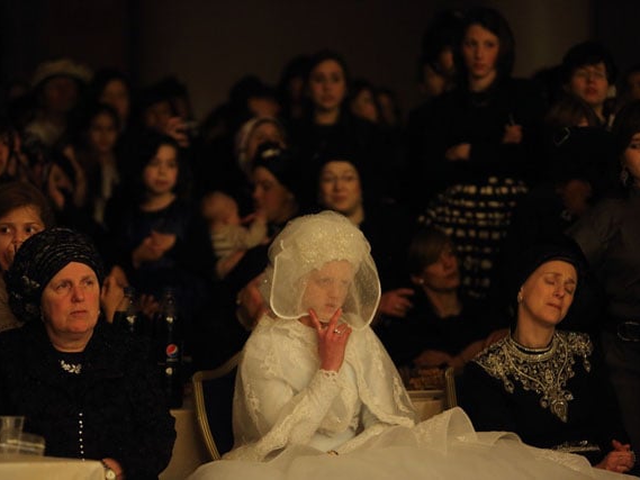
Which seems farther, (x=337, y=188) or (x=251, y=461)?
(x=337, y=188)

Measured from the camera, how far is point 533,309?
35.9ft

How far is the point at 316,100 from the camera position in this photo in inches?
588

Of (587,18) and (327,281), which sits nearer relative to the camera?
(327,281)

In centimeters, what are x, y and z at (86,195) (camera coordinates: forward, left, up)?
(1518, 119, 23)

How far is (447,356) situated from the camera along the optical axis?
1244 cm

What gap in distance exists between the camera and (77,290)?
31.2 feet

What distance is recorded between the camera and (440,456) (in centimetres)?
992

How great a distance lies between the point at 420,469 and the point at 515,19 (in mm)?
7079

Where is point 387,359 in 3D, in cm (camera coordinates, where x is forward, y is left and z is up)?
(1075, -24, -43)

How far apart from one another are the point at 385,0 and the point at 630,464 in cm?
1160

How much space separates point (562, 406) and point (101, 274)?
202 cm

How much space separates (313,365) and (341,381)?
116 millimetres

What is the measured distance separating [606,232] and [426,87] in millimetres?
4502

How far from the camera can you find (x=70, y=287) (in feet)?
31.3

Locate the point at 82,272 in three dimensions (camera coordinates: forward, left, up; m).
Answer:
(9.59, 0.77, -0.11)

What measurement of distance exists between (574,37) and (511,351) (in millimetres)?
5722

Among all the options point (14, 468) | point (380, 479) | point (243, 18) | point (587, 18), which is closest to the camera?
point (14, 468)

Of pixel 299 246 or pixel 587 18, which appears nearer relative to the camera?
pixel 299 246

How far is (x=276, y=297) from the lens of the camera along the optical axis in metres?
10.4

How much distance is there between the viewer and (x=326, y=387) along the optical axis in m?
10.1

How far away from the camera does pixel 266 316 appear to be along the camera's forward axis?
34.9 ft

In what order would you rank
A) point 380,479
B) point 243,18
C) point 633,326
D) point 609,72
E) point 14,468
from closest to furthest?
point 14,468 → point 380,479 → point 633,326 → point 609,72 → point 243,18
